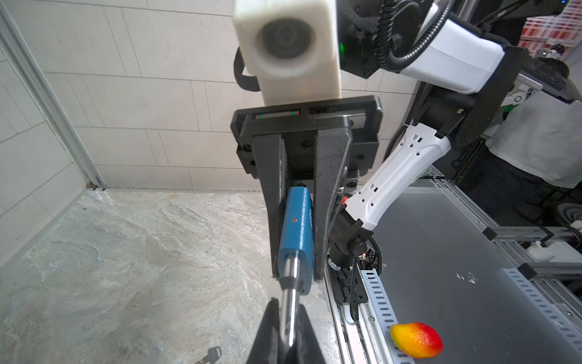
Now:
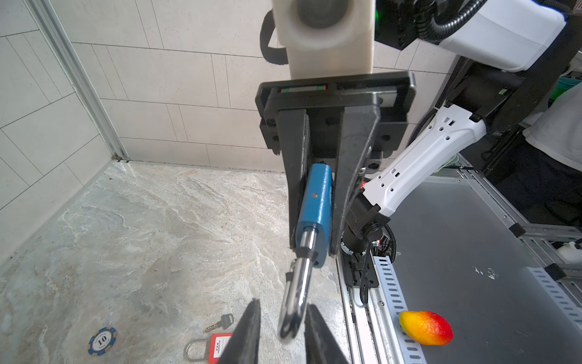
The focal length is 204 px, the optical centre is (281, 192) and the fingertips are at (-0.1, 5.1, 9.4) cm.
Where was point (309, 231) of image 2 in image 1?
[292, 258]
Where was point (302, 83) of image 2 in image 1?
[275, 109]
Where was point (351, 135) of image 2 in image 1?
[326, 156]
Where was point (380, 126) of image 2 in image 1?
[353, 146]
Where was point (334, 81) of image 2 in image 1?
[306, 106]
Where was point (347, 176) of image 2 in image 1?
[326, 197]
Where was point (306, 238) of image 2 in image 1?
[289, 266]
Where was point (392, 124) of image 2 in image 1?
[364, 144]
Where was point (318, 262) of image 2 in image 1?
[304, 290]
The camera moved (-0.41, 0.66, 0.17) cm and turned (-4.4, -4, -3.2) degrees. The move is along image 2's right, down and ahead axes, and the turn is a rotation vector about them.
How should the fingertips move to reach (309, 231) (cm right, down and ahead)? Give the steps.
Same point in image 1: (292, 258)
Lens distortion: small, but non-square pixels can throw off triangulation
Depth by eye: about 9.9 cm
Right of the camera = (x - centre x) * depth / focal length = (309 - 281) * 9.9 / 204 = 1.4 cm
Down from the camera = (y - centre y) * depth / focal length = (231 - 192) * 9.9 / 204 = 1.9 cm
From the fingertips = (right, down, depth) - fingertips = (1.4, 1.9, 9.9) - (-0.1, 5.1, 9.4) = (1.5, -3.2, 0.5) cm
Between the fingers? no
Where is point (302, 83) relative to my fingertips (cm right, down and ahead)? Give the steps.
Same point in image 1: (275, 109)
Lens distortion: small, but non-square pixels can throw off triangulation
Depth by eye: about 14.0 cm
Right of the camera: about 1.5 cm
Down from the camera: about -7.0 cm
From the fingertips = (right, down, depth) - fingertips = (1.5, -7.0, 14.0) - (-0.1, 5.1, 9.4) = (1.6, -12.1, 4.6) cm
Between the fingers? no
